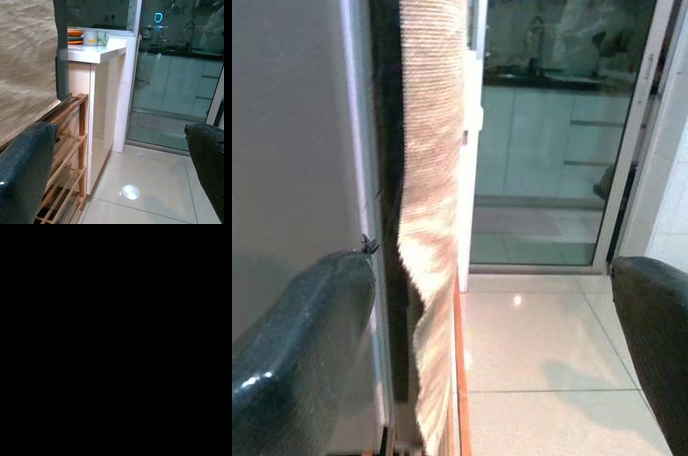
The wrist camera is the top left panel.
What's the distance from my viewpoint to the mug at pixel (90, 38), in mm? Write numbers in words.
nine hundred sixty-nine millimetres
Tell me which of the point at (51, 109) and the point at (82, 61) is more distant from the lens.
the point at (82, 61)
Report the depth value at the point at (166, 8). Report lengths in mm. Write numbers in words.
one thousand fifty-four millimetres
